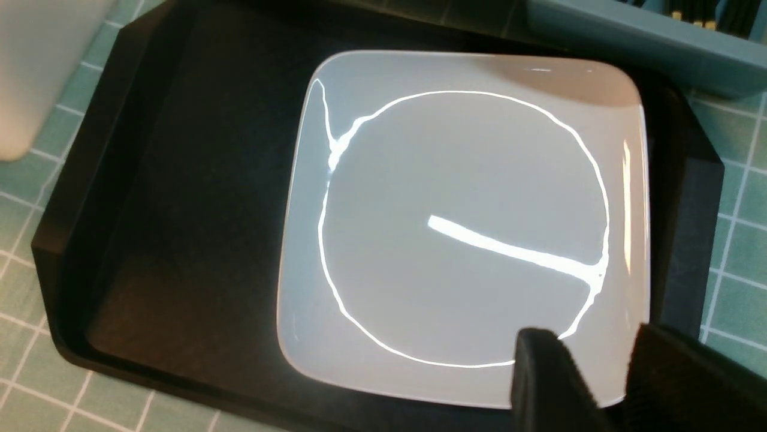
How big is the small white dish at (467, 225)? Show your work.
Physical size ≈ 24.7 cm
Opposite edges: (285, 220), (648, 239)
Size in the image = √((648 − 285)² + (239 − 220)²) = 363 px
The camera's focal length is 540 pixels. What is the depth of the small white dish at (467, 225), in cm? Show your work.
Distance from the camera = focal length × physical size ÷ size in the image = 540 × 24.7 ÷ 363 = 36.7 cm
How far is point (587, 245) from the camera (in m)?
0.375
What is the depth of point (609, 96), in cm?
38.5
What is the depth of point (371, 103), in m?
0.397
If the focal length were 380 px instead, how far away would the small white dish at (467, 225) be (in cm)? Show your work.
Distance from the camera = focal length × physical size ÷ size in the image = 380 × 24.7 ÷ 363 = 25.9 cm
